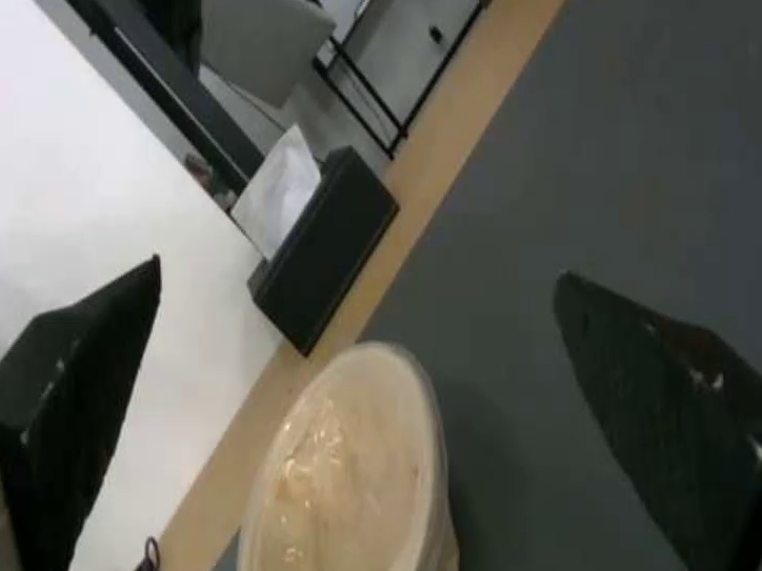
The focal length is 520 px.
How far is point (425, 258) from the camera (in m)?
0.524
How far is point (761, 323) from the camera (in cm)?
22.2
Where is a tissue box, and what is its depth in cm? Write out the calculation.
Location: (297, 286)
Opposite edges: (293, 229), (358, 271)
Apparent size = sqrt((358 - 293)^2 + (271 - 229)^2) = 77 px
Actual size ≈ 9.2 cm
Distance = focal length * actual size / apparent size = 520 * 9.2 / 77 = 62.1 cm
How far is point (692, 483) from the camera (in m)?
0.083
